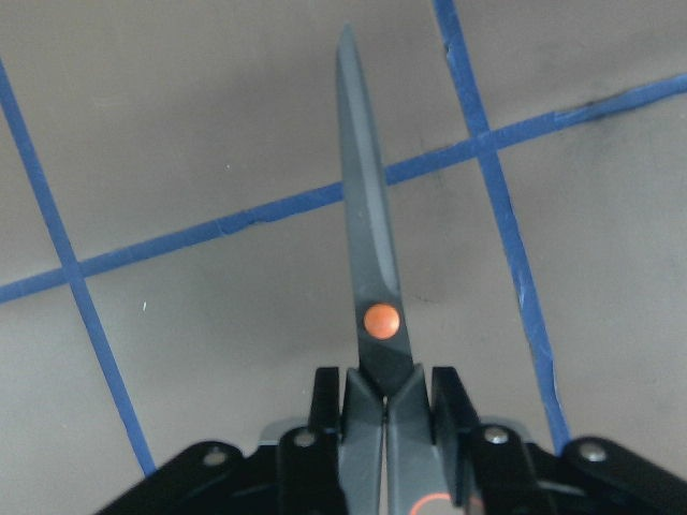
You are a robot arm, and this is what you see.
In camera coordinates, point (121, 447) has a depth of 299 millimetres.
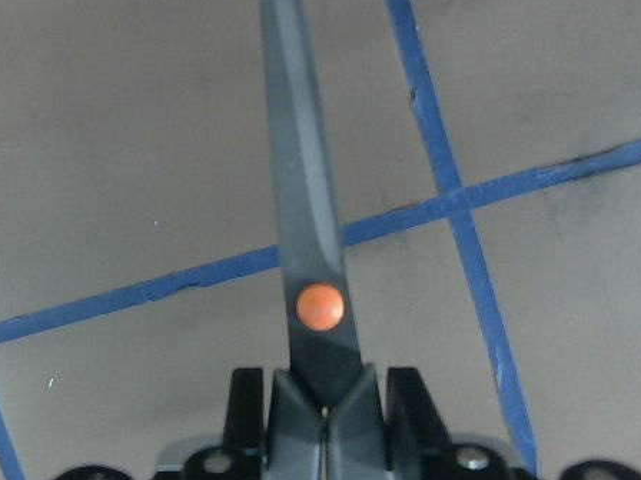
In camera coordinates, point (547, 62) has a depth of 285 millimetres.
